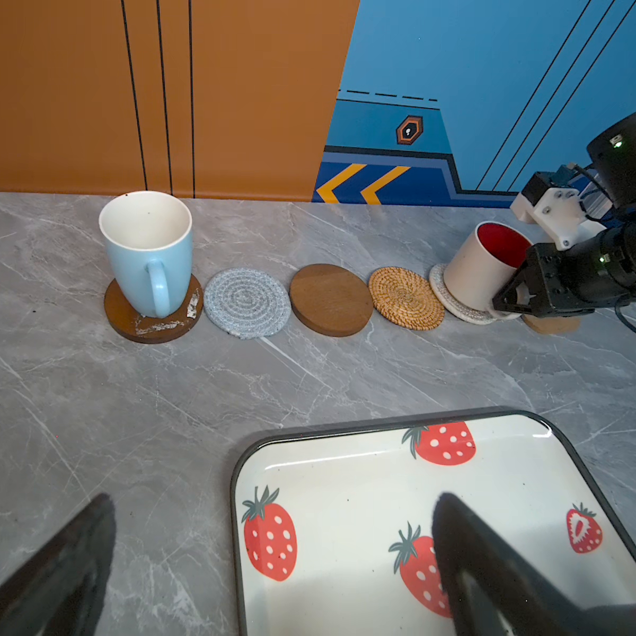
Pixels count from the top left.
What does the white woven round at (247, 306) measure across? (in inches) ~4.1 inches
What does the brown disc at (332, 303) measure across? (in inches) ~4.2 inches
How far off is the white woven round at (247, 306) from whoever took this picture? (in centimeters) ~43.2 centimeters
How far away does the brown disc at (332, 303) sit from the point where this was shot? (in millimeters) ~451 millimeters
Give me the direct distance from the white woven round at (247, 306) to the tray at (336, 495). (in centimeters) ~21.5 centimeters
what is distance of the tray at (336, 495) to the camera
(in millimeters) ~318 millimeters
